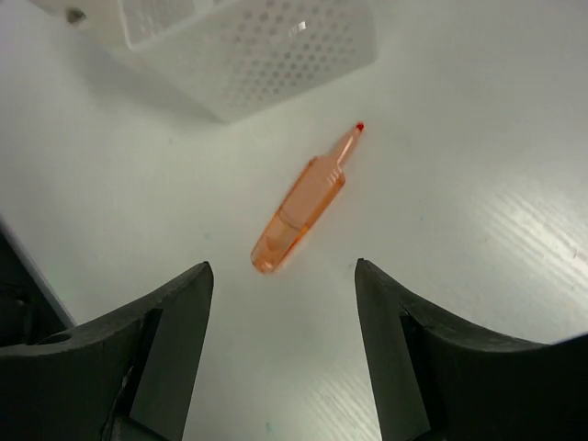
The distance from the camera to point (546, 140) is 0.21 m.
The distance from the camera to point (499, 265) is 0.21 m.
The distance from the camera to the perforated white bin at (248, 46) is 0.19 m.
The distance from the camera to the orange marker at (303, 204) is 0.24 m.
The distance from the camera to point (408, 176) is 0.23 m.
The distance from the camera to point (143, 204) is 0.29 m.
